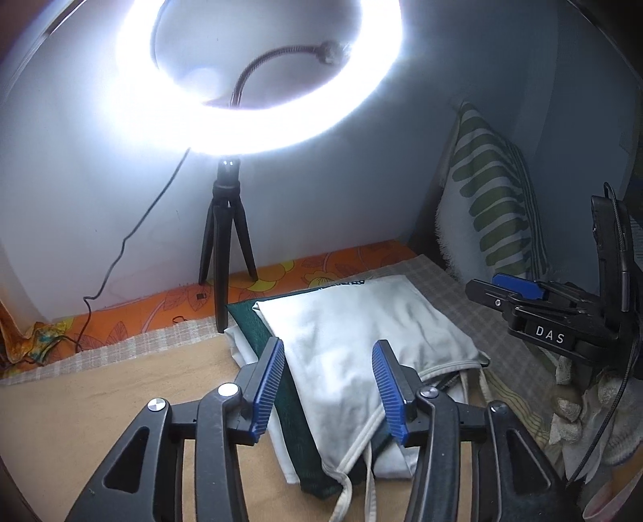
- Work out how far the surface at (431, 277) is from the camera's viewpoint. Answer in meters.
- Around 0.502 meters
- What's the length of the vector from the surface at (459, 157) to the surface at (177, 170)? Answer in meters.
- Around 0.545 meters
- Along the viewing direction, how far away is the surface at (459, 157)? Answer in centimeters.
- Around 45.0 centimeters
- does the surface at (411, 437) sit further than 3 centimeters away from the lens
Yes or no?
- Yes
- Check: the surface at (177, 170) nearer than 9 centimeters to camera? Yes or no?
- No
